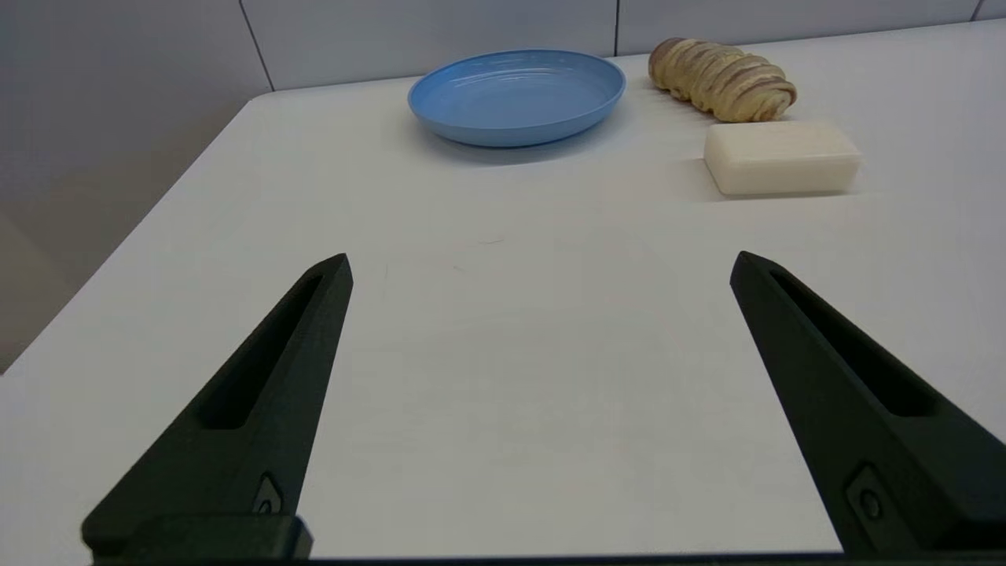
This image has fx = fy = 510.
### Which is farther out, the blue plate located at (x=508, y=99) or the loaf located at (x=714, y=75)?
The blue plate.

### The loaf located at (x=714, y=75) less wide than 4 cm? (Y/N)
N.

